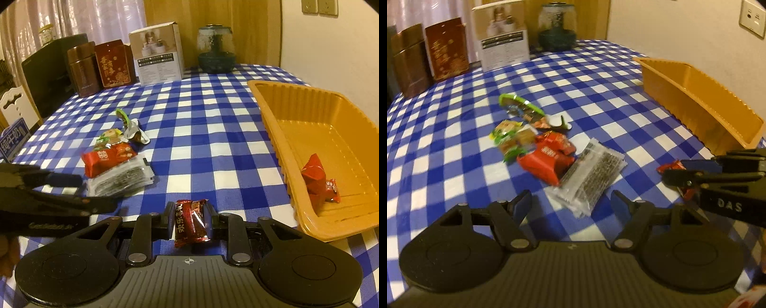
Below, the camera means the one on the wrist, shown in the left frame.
So how far away from us is the dark red candy packet located at (192, 220) in this picture in millimeters? Digits only.
129
From the camera's point of view, is the orange tray located at (270, 113) or the red box located at (113, 63) farther away?
red box
How far into the scene is the white carton located at (158, 55), counting from the camera in millimeters? Digits only.
438
Using depth, how far is the surface at (84, 49) from the orange tray located at (270, 113) in millimeters? Digits only.
605
